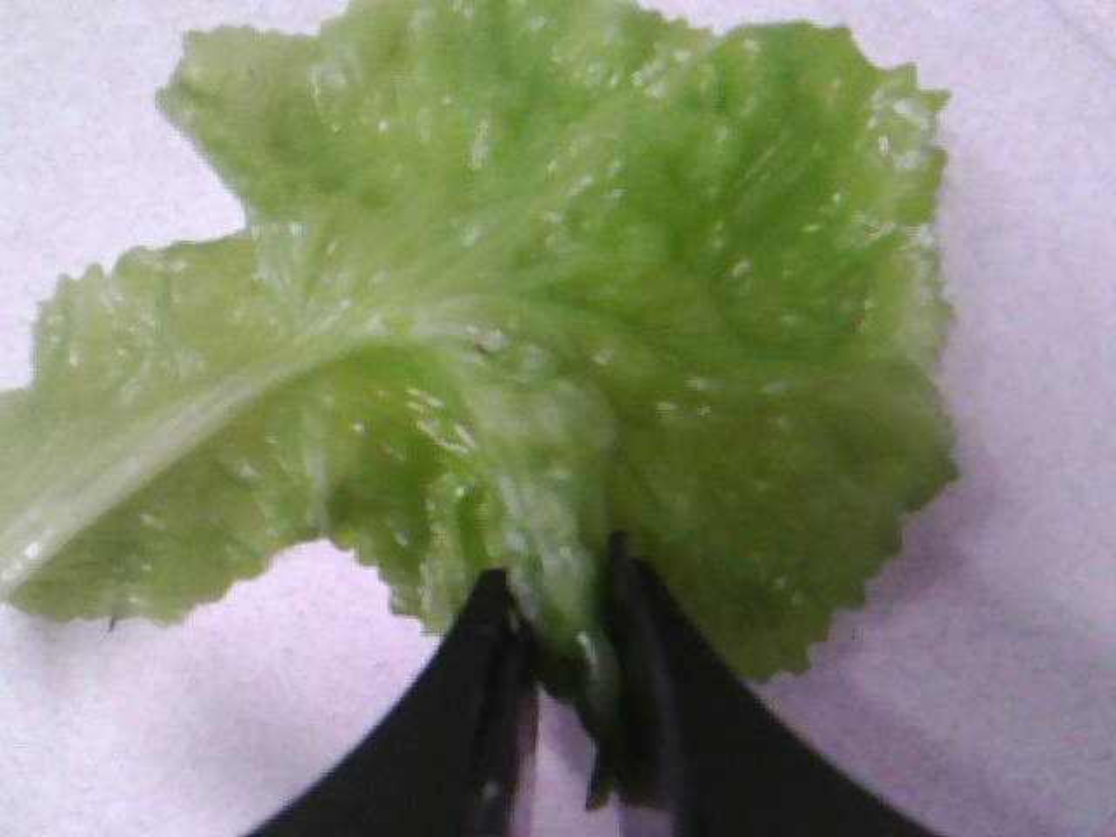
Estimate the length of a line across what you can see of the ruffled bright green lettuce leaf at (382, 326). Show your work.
Real span ~ 13.3 cm
Endpoints: (59, 285), (936, 397)
Apparent span = sqrt((936 - 59)**2 + (397 - 285)**2) = 884 px
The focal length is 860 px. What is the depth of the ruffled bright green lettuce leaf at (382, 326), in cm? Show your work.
Depth = focal length * real span / apparent span = 860 * 13.3 / 884 = 12.9 cm
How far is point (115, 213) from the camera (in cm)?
14.3
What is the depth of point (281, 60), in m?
0.132
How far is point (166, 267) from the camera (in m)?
0.131
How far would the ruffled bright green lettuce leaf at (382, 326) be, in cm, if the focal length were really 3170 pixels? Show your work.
Depth = focal length * real span / apparent span = 3170 * 13.3 / 884 = 47.7 cm
